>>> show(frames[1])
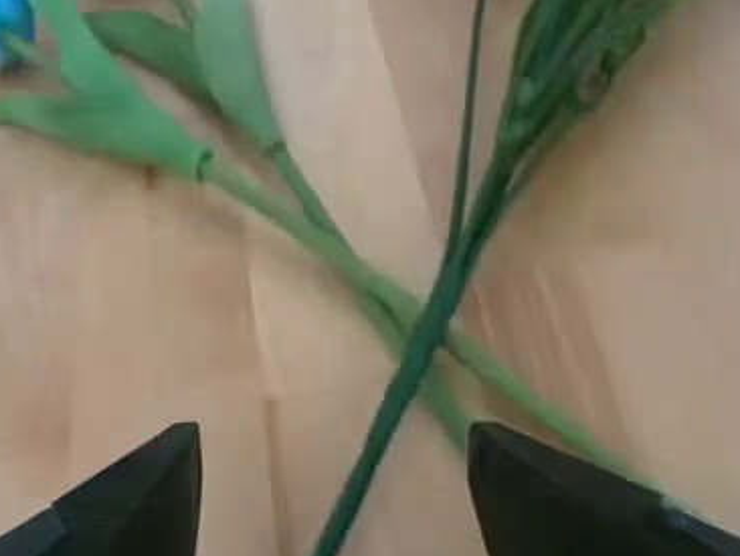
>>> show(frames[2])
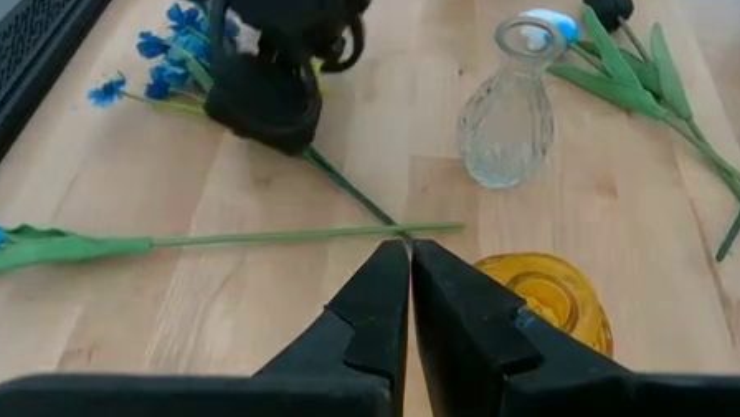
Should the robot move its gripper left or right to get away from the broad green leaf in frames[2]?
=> Left.
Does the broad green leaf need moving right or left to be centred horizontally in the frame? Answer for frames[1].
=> Right.
